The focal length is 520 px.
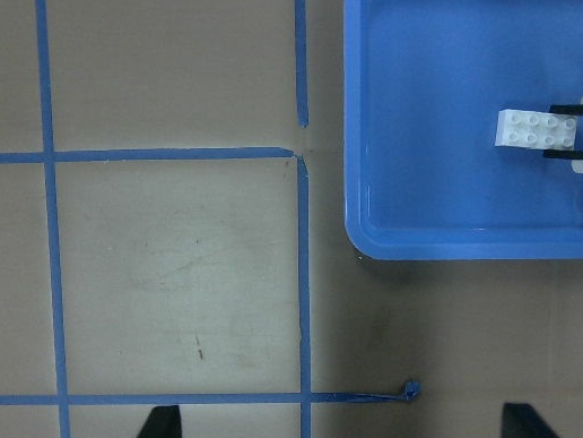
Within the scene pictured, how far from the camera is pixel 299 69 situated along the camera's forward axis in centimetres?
48.8

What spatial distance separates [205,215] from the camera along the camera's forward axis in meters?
0.50

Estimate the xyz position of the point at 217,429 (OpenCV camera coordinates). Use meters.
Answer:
(-0.073, 0.209, 0.521)

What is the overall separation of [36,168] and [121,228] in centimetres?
9.8

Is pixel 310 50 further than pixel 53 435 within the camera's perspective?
No

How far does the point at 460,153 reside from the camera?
0.49 m

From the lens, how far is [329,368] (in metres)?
0.51

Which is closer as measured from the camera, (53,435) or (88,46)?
(88,46)

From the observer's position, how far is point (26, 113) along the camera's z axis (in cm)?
50.2

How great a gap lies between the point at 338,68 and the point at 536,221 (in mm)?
235

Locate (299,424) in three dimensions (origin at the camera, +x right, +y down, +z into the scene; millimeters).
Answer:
(8, 204, 517)

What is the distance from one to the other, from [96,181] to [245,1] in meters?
0.22

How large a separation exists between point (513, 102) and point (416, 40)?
107 mm

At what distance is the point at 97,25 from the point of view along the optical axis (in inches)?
19.36

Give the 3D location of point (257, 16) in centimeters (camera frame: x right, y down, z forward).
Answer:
(-3.2, -18.6, 48.5)

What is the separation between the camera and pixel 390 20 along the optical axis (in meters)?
0.48

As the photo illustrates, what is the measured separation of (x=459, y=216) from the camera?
493 mm

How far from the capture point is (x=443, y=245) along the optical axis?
467 mm

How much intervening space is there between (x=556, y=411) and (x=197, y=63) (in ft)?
1.58

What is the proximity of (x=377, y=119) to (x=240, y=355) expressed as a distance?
26.3 cm

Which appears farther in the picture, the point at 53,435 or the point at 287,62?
the point at 53,435
